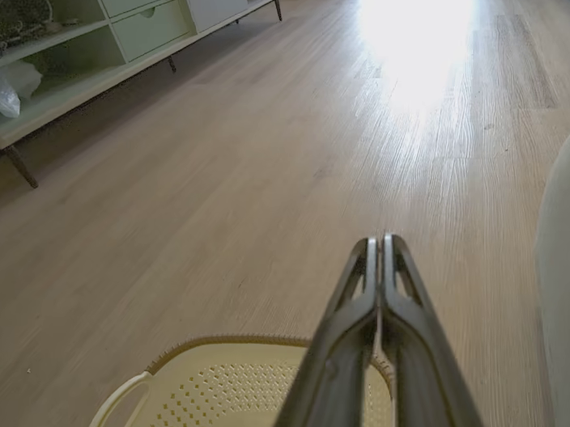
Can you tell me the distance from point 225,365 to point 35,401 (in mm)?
396

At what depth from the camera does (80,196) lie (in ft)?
3.99

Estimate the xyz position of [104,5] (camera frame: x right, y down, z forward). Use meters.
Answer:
(-0.573, -0.674, 1.388)

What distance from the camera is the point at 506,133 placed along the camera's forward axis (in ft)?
3.16

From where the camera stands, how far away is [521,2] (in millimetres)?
1931

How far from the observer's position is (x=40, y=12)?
136.4 centimetres

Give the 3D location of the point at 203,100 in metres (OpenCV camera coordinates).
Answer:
(-0.304, -0.434, 1.617)

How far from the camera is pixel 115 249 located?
979 millimetres

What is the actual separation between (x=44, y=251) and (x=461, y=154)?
3.278ft

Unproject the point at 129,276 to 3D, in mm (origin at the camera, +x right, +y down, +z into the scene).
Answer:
(-300, 124, 893)

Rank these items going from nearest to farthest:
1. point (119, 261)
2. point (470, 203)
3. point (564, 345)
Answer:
point (564, 345) < point (470, 203) < point (119, 261)

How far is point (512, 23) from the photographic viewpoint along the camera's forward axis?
5.402 ft

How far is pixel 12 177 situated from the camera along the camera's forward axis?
4.638 feet

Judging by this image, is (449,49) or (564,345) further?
(449,49)

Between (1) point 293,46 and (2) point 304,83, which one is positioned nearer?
(2) point 304,83

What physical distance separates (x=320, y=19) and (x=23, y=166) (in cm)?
176.0

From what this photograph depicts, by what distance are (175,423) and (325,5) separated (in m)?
2.72

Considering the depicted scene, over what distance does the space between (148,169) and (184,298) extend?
56.9 centimetres

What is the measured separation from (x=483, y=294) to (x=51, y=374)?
2.336 ft

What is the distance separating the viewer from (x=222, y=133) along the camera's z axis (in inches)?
52.90

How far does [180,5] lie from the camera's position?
66.16 inches

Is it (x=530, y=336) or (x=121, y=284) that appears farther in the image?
(x=121, y=284)

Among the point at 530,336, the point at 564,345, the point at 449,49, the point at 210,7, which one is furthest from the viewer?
the point at 210,7
